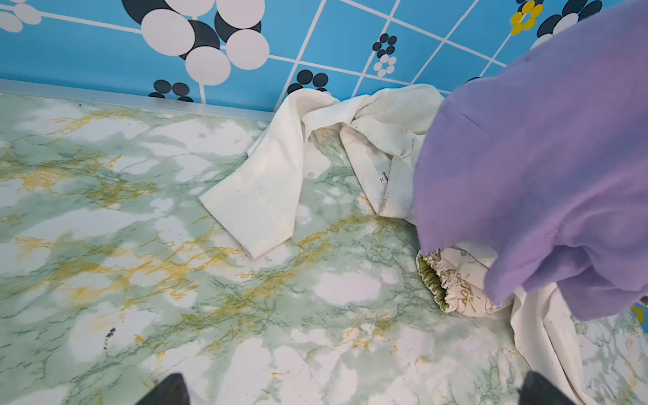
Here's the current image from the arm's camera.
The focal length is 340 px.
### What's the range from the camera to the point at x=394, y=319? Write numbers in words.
three hundred ninety-eight millimetres

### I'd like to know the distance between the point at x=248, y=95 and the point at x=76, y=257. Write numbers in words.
two hundred ninety-three millimetres

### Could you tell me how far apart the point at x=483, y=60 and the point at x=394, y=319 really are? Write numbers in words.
four hundred forty millimetres

